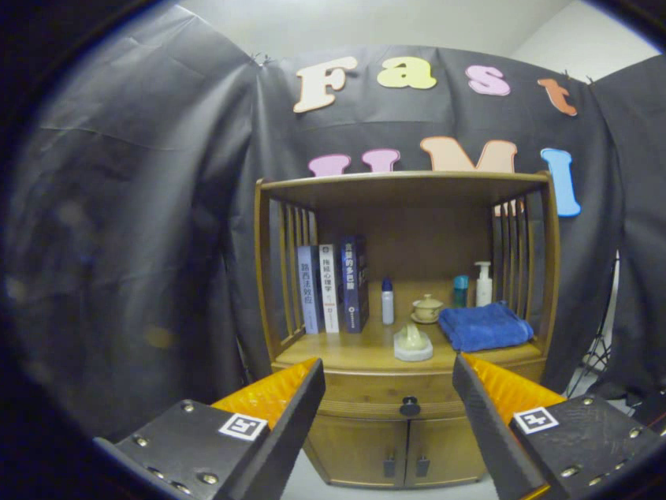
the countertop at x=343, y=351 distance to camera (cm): 50.5
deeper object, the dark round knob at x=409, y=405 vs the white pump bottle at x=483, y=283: white pump bottle
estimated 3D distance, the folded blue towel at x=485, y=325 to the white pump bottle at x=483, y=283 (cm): 20.6
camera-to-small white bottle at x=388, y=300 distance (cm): 65.8
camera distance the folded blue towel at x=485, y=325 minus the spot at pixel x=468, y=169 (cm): -29.3
